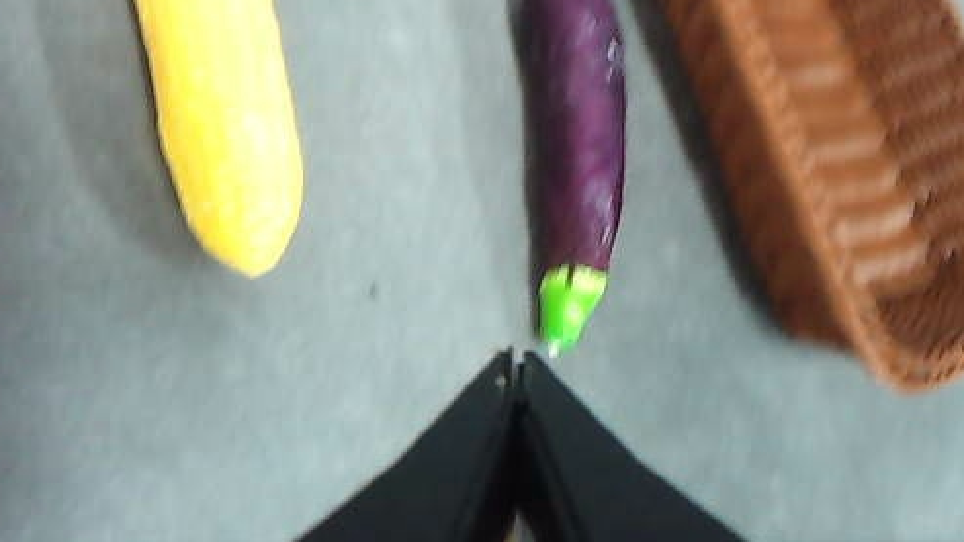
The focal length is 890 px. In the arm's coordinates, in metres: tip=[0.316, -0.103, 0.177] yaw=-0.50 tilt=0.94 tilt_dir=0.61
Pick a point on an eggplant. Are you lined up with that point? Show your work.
Eggplant: pixel (573, 134)
Going straight down, the gripper lands at: (224, 505)
Offset right in the image: about 0.108 m
Offset up in the image: about 0.141 m
Image right, in the arm's axes = (cos(yaw), sin(yaw)) = (cos(-0.50), sin(-0.50)) = (0.878, -0.479)
Image up, in the arm's axes = (-sin(yaw), cos(yaw)) = (0.479, 0.878)
Move = offset right * image right + offset up * image up = 0.108 * (0.878, -0.479) + 0.141 * (0.479, 0.878) = (0.162, 0.072) m
Goal = tip + move = (0.316, -0.103) + (0.162, 0.072) = (0.478, -0.031) m
Distance to move = sqrt(0.162^2 + 0.072^2) = 0.177 m
Lined up (within 0.02 m)? 0.177 >= 0.02, so no
